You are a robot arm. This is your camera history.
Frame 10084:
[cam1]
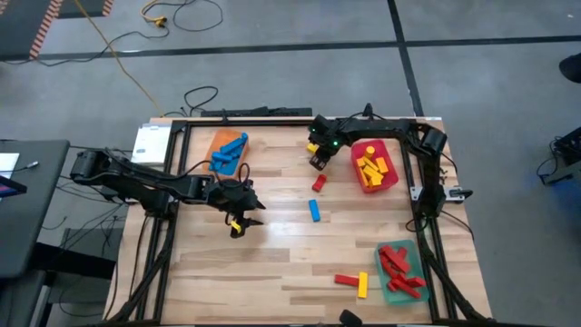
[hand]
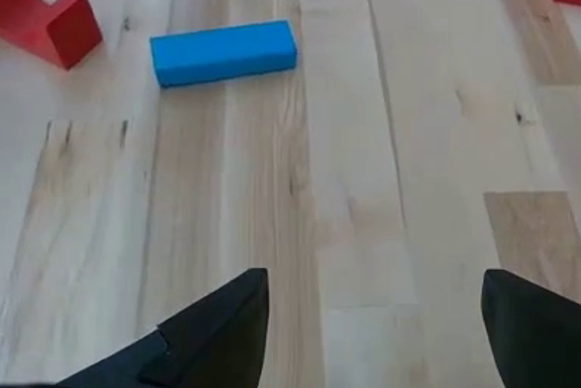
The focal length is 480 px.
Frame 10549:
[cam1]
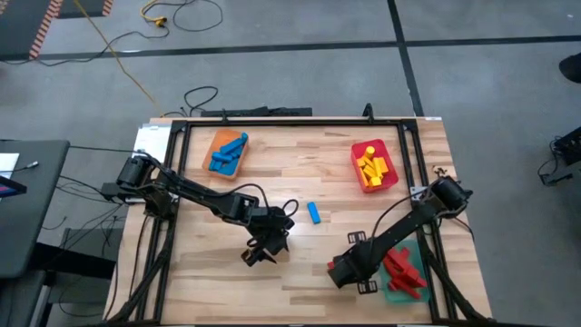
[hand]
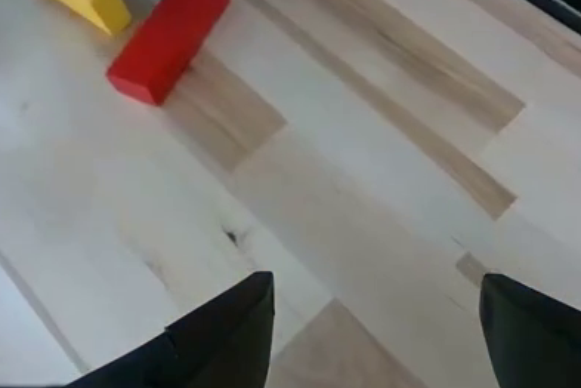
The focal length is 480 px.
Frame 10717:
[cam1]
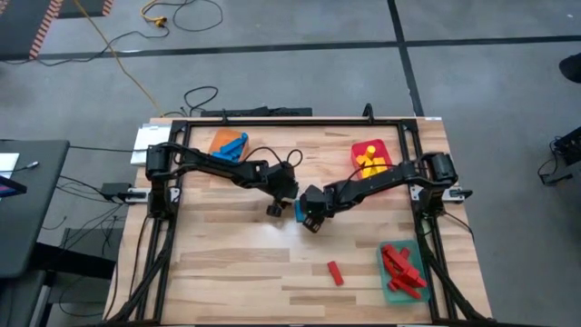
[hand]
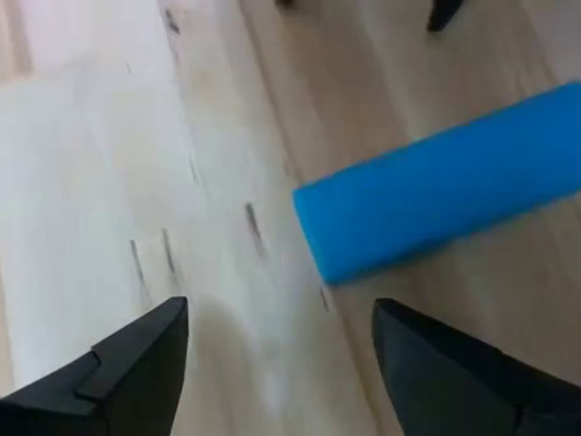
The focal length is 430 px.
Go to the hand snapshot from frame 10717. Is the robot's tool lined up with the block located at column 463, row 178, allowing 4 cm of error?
No
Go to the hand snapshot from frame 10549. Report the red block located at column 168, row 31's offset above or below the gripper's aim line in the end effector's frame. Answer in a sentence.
In the wrist view, the vertical jog that puts the tool tip in line with the red block located at column 168, row 31 is 5.7 cm up.
